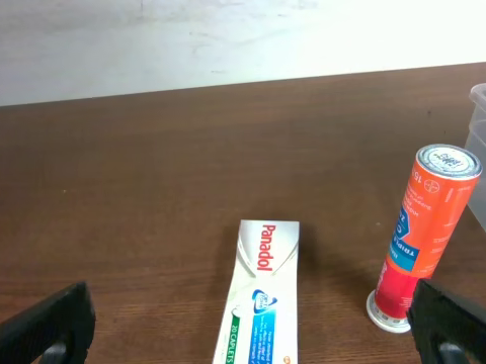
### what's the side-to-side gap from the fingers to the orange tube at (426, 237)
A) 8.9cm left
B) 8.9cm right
B)

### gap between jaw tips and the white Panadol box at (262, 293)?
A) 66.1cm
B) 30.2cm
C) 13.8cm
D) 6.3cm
C)

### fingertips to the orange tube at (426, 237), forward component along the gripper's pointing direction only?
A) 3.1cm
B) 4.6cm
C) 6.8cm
C)

